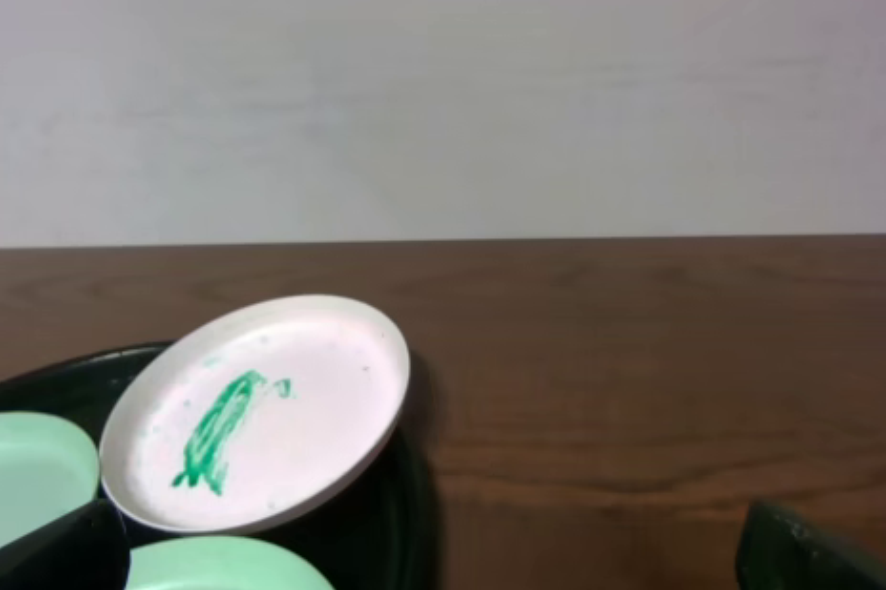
Quick sanity check: is the top plate at <251, 422> closer than 20 cm to the end effector tips? Yes or no? No
Is the black tray at <365, 537> left or right of the robot hand? Answer in a sentence. Relative to my fingers, the black tray at <365, 537> is on my left.
Say the depth of the black tray at <365, 537>. Round it. Answer in a sentence. The distance from the camera to the black tray at <365, 537> is 30 cm.
